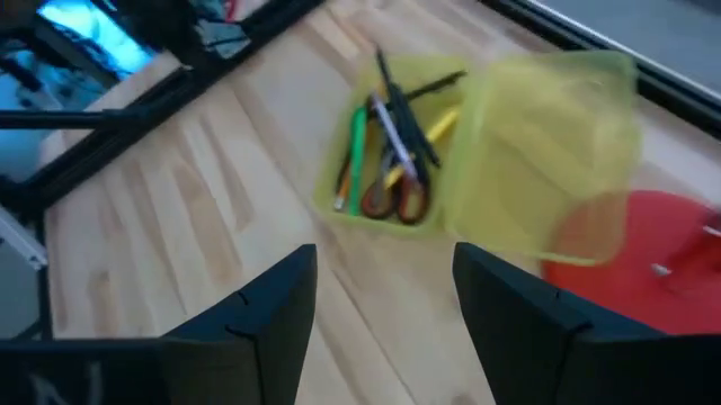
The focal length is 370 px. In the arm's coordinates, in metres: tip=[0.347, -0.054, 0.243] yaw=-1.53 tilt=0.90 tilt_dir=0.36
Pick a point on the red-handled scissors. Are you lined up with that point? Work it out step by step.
Red-handled scissors: at (402, 200)
Going straight down, the gripper lands at: (477, 351)
Gap right in the image ≈ -0.055 m
Gap up in the image ≈ 0.151 m
Image right, in the arm's axes = (cos(yaw), sin(yaw)) = (cos(-1.53), sin(-1.53)) = (0.041, -0.999)
Image up, in the arm's axes = (-sin(yaw), cos(yaw)) = (0.999, 0.041)
Move = gap right * image right + gap up * image up = -0.055 * (0.041, -0.999) + 0.151 * (0.999, 0.041) = (0.149, 0.061) m
Target = tip + move = (0.347, -0.054) + (0.149, 0.061) = (0.496, 0.007) m
Distance to move = sqrt(0.149^2 + 0.061^2) = 0.161 m
Lined up (within 0.02 m)? 0.161 >= 0.02, so no
